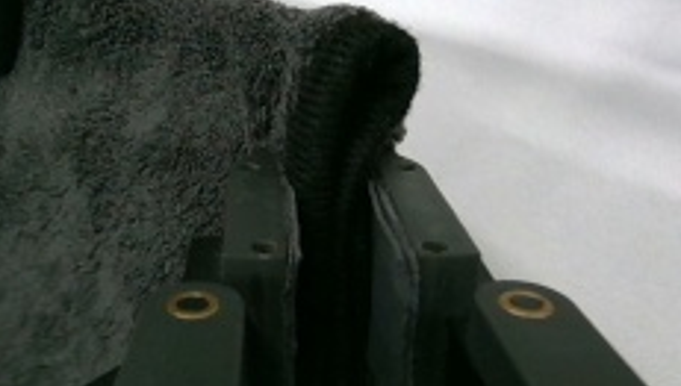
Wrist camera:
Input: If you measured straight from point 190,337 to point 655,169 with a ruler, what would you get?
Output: 11.4 cm
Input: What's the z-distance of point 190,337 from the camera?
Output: 6.2 cm
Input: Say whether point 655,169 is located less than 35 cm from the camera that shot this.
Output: yes
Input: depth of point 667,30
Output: 15.5 cm
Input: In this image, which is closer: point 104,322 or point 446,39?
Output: point 104,322
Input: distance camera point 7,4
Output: 15.1 cm
